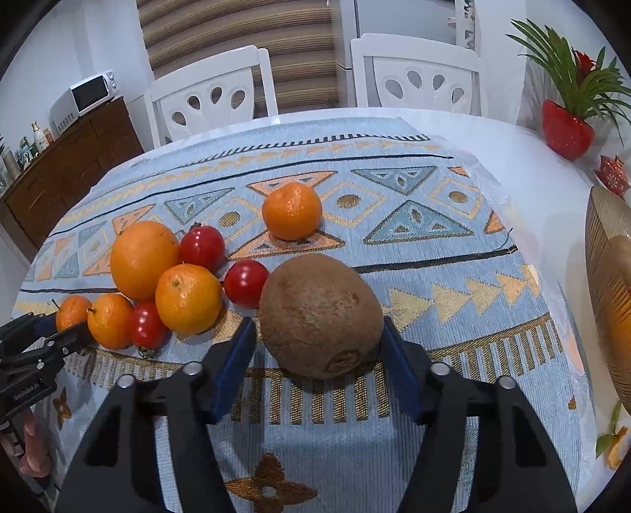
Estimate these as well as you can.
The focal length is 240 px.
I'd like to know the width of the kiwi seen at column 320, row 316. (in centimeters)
5.0 centimeters

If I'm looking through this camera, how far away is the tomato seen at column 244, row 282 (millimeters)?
132 millimeters

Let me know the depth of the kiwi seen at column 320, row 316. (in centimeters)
8.9 centimeters

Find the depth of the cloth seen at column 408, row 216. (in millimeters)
176 millimeters

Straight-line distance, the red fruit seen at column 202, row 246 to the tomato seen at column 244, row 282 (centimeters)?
4.5 centimeters

